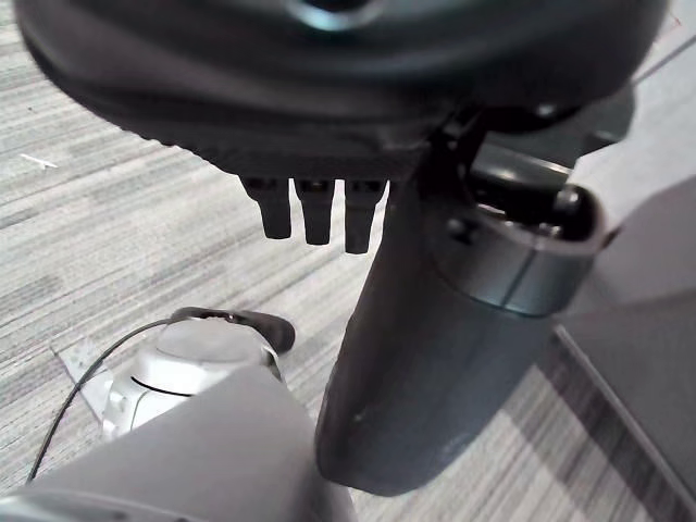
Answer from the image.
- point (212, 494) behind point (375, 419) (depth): 2.2 in.
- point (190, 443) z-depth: 6.5 in.
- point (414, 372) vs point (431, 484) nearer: Point (414, 372).
